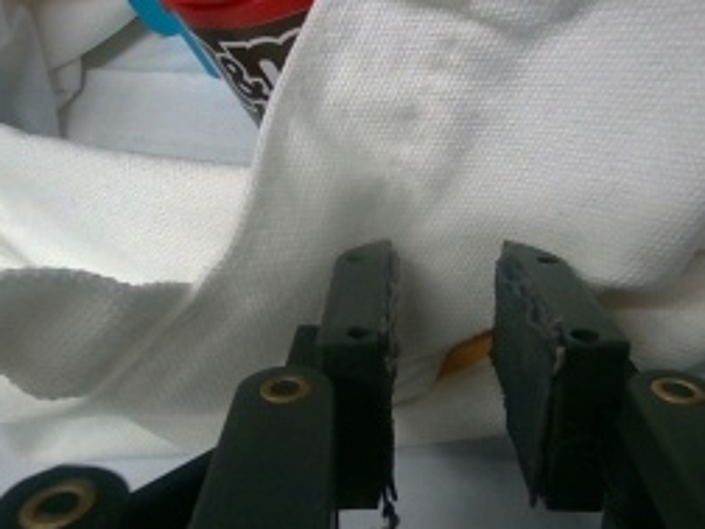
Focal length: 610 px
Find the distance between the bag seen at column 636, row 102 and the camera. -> ~80mm
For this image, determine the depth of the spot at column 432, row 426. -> ~115mm
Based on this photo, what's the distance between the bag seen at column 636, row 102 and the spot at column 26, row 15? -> ~232mm
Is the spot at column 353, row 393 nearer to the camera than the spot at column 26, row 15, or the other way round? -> the spot at column 353, row 393
